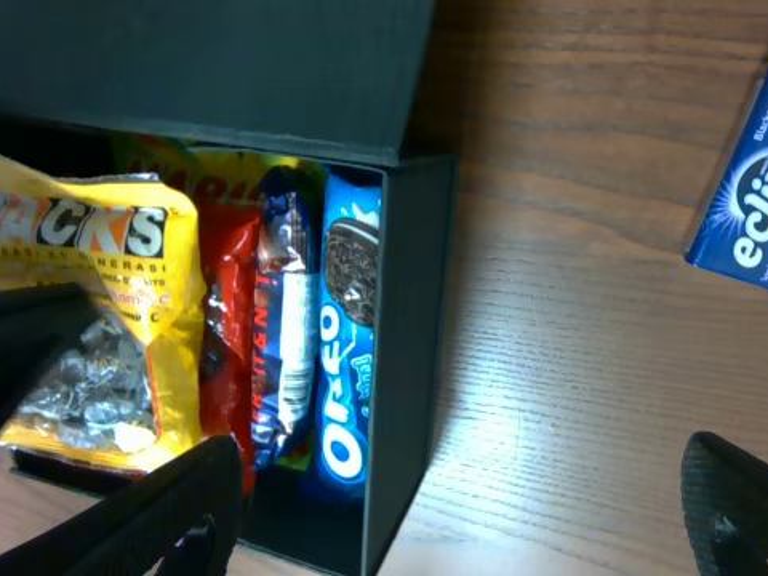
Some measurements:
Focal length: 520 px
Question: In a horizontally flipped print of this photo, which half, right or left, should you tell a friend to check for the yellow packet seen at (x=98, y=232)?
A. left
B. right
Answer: B. right

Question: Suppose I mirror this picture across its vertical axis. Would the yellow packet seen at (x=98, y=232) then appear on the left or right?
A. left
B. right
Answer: B. right

